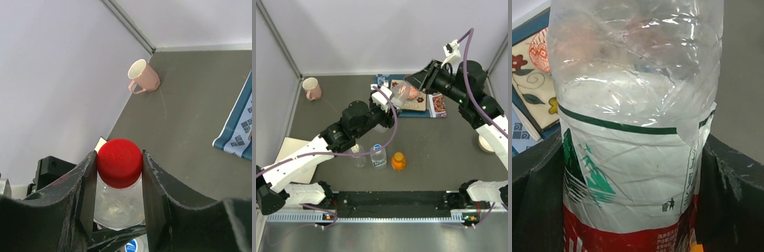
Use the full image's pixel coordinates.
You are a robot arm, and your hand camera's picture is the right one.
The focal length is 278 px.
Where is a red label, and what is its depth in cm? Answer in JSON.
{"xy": [620, 242], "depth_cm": 8.5}
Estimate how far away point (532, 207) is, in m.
0.08
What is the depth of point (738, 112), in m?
0.50
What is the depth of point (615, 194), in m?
0.08
